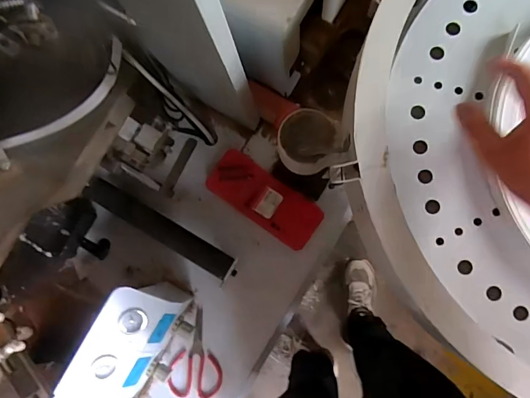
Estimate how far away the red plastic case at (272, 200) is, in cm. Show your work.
Opposite edges: (216, 164), (313, 233)
Actual span ≈ 23.8 cm
Span in the image = √((313 - 216)² + (233 - 164)²) = 119 px
Focal length ≈ 410 px
Depth = focal length × actual span / span in the image = 410 × 23.8 / 119 = 82.0 cm
